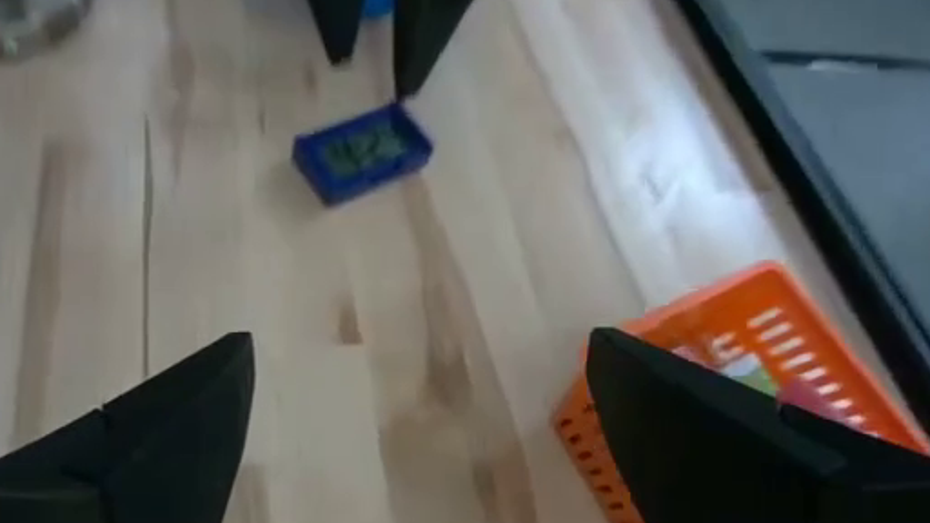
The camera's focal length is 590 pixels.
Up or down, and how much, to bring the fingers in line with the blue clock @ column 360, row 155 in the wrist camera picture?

5mm up

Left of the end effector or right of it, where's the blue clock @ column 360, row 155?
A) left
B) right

A

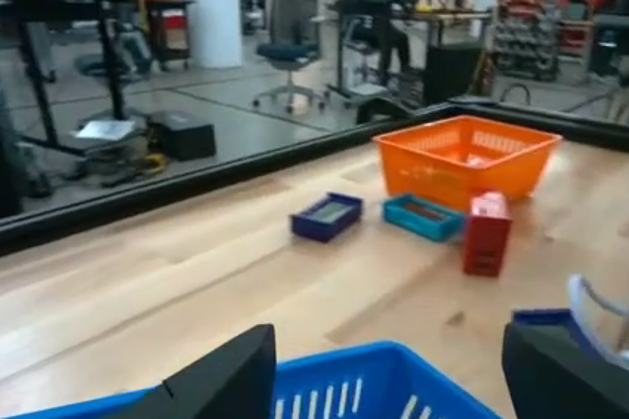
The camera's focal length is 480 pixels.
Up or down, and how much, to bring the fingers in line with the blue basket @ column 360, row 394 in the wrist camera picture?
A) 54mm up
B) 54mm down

B

